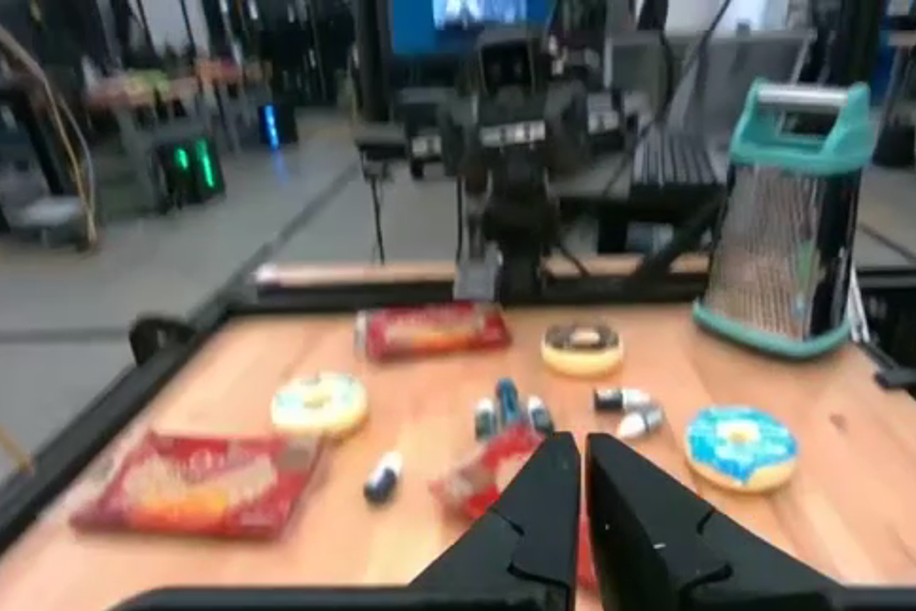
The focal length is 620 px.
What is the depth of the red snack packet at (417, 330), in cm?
68.5
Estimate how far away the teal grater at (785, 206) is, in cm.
58.5
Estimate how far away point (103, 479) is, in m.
0.483
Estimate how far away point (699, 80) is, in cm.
148.6
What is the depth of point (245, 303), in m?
0.751
